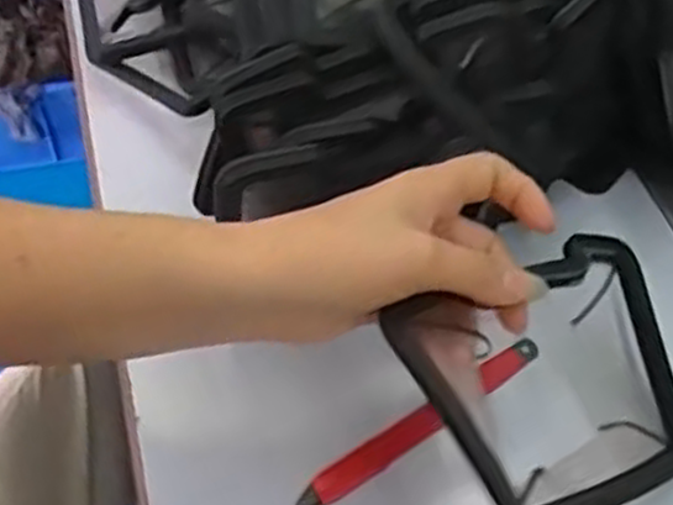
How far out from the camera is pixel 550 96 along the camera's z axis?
1.393ft

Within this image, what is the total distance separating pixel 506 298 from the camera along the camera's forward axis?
0.36 meters

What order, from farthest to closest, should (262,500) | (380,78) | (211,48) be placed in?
(211,48) → (262,500) → (380,78)

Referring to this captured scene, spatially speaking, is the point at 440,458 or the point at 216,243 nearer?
the point at 216,243

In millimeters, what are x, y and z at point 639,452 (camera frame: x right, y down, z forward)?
(130, 86, 393)

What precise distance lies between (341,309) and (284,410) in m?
0.13

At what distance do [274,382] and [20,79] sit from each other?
120.9cm

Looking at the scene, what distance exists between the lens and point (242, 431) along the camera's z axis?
45.5cm

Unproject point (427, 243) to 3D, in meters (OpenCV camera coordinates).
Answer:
(0.034, -0.003, 0.339)

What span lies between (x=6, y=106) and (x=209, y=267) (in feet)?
4.07

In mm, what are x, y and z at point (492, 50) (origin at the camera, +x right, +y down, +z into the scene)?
(69, -90, 404)

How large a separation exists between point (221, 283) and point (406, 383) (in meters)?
0.16

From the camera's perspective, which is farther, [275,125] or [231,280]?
[275,125]

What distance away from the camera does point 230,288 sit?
33.9 cm

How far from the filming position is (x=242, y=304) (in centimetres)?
34.3

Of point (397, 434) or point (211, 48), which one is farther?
point (211, 48)

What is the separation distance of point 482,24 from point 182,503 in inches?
10.46

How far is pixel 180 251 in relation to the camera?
13.22 inches

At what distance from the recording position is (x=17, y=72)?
1.52 metres

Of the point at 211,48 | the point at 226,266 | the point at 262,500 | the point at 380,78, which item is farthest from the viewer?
the point at 211,48

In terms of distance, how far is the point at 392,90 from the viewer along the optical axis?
0.41 m

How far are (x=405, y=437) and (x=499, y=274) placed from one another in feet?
0.34

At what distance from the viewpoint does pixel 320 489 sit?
403 mm
